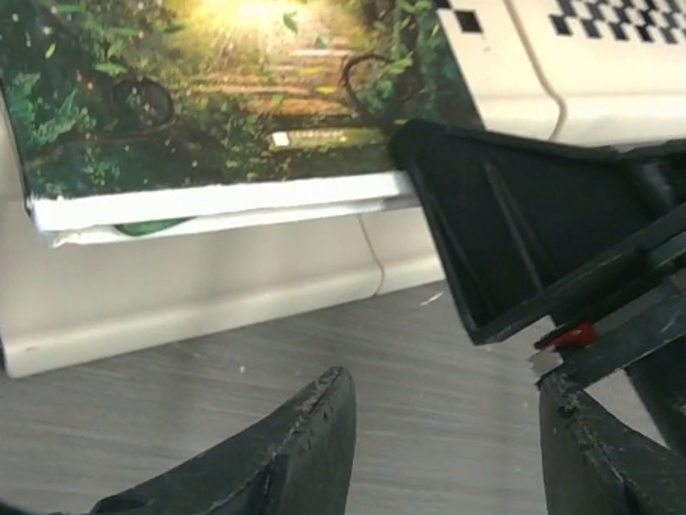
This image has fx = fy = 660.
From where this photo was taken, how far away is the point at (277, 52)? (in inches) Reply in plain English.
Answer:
Along the camera's viewing axis, the point at (277, 52) is 8.6in out.
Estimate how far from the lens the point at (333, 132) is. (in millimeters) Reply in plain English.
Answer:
The range from the camera to the point at (333, 132) is 212mm.
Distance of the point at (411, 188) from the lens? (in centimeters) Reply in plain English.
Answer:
Along the camera's viewing axis, the point at (411, 188) is 21.7cm out.
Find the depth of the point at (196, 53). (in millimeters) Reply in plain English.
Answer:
Measured from the camera, the point at (196, 53) is 206mm away.
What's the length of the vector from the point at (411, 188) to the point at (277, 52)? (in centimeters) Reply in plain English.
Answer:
Measured point to point, the point at (411, 188) and the point at (277, 52) are 6.0cm apart.
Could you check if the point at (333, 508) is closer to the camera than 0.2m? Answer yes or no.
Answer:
yes
